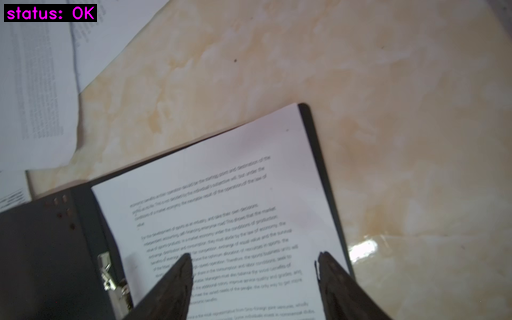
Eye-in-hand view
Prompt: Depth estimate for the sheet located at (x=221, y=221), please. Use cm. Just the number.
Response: 15.7

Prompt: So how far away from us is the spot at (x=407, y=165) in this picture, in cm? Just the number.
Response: 12.6

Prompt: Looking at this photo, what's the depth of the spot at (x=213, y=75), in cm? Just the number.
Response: 15.4

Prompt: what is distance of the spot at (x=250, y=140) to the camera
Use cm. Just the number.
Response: 14.8

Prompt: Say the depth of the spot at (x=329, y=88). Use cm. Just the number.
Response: 13.4

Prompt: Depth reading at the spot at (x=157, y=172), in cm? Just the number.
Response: 17.0

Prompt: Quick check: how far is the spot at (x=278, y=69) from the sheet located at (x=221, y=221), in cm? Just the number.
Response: 12.8

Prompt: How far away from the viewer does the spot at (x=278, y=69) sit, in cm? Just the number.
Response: 14.2

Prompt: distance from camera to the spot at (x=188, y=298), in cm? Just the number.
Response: 8.6

